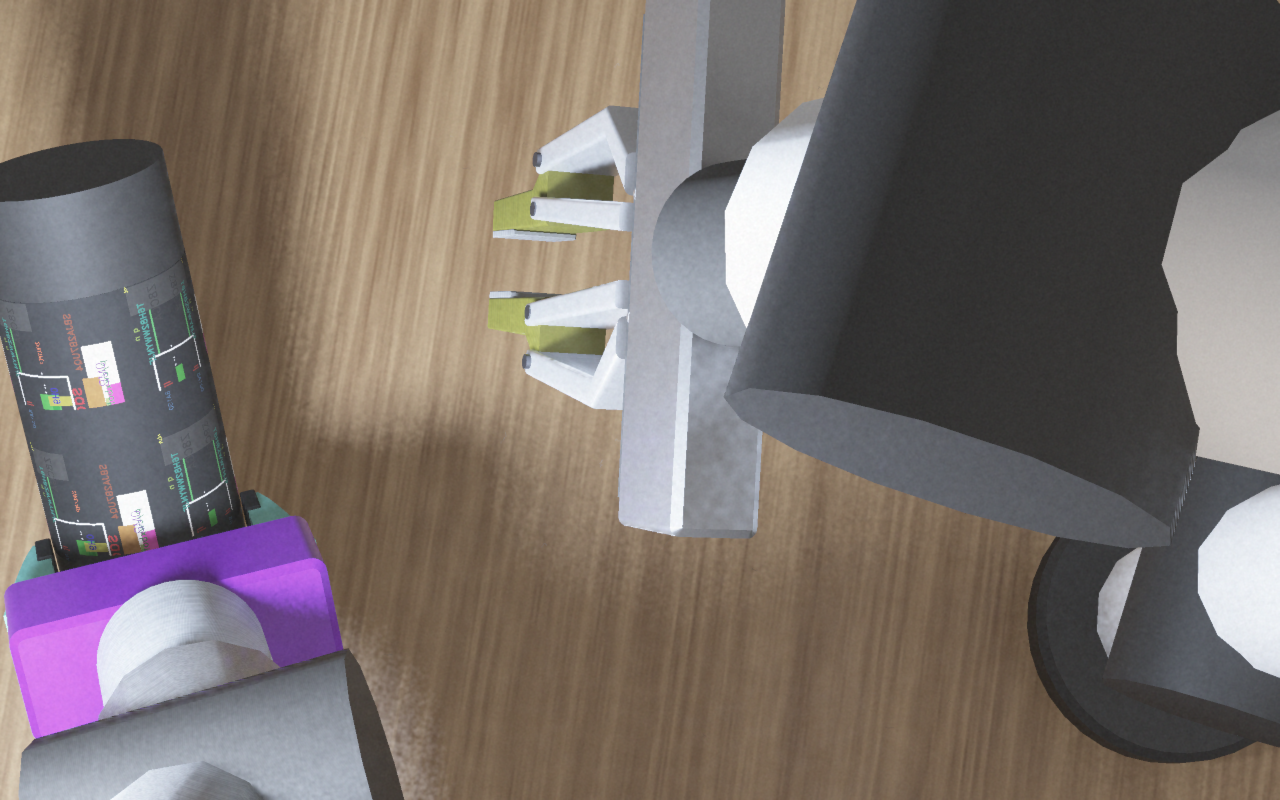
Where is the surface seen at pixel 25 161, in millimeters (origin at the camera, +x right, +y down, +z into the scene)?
(-239, -93, 966)

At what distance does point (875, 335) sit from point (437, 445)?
687 millimetres

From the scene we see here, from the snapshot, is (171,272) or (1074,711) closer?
(171,272)

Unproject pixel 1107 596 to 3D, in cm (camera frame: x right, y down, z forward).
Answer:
(20.2, 8.5, 107.2)

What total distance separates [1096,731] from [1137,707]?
0.02 meters

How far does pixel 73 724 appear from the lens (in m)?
0.89

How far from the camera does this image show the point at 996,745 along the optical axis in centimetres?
111.9

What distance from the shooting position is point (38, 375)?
94.3 centimetres

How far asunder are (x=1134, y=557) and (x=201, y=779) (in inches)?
18.59

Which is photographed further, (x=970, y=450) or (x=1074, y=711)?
(x=1074, y=711)

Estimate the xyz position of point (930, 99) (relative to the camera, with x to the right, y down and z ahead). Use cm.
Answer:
(5.6, -5.8, 47.9)

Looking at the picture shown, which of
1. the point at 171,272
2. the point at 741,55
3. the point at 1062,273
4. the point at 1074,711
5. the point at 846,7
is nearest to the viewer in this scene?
the point at 1062,273

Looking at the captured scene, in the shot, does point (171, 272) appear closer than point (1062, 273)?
No

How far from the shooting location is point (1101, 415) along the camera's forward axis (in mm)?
467

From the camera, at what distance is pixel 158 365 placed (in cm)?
94.7

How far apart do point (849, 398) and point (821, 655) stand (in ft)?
2.19

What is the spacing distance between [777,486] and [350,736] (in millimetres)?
442

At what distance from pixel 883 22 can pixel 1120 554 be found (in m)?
0.64

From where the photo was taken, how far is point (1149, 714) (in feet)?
3.56

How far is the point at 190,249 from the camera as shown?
1159mm

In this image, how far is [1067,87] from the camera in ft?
1.55

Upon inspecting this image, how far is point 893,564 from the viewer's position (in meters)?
1.13

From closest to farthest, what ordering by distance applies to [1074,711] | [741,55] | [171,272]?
[741,55], [171,272], [1074,711]
